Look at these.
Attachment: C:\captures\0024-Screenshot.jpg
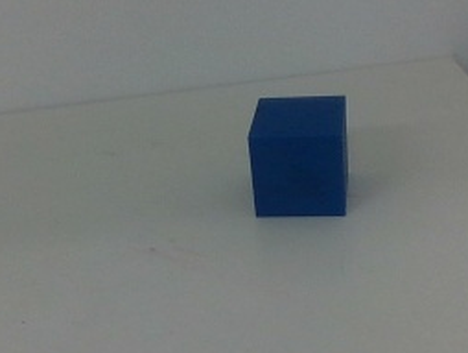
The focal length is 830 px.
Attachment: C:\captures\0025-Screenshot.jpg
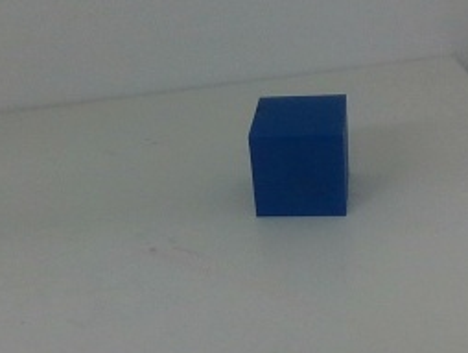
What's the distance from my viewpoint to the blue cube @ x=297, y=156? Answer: approx. 431 millimeters
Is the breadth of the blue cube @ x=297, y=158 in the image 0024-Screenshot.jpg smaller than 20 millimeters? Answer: no
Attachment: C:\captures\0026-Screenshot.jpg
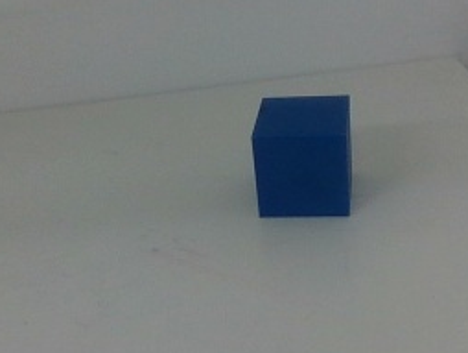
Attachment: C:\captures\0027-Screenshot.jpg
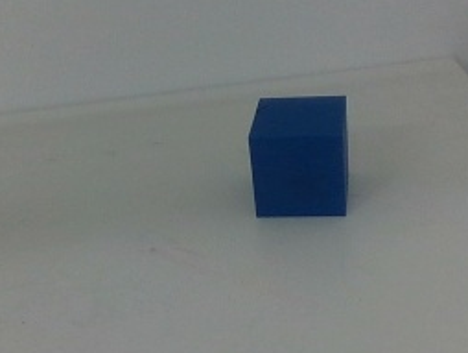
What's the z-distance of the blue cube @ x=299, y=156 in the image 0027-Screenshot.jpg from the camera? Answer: approx. 432 millimeters
